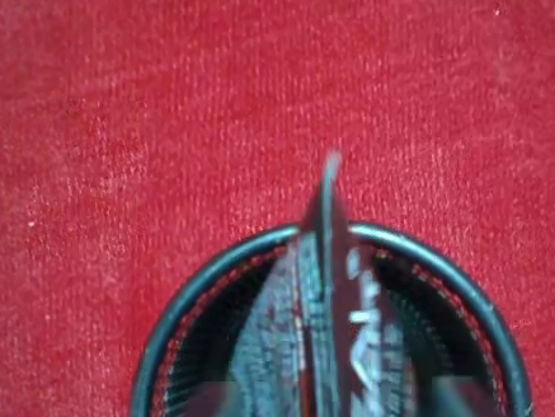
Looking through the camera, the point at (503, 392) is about 168 mm away.
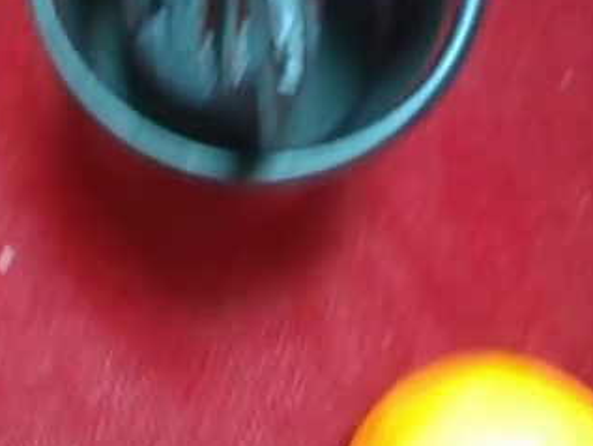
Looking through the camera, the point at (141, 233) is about 311 mm away.
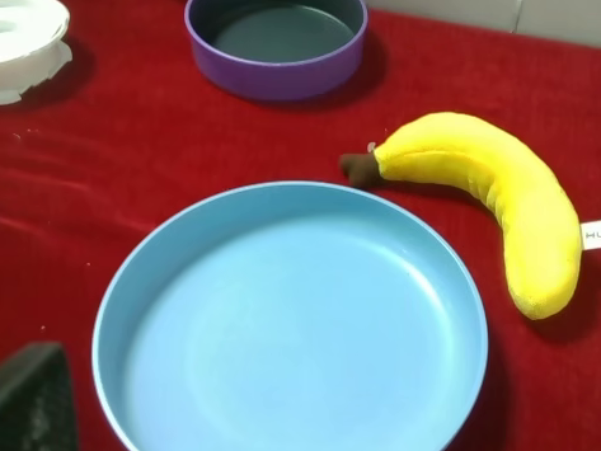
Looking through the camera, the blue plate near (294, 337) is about 447 mm away.
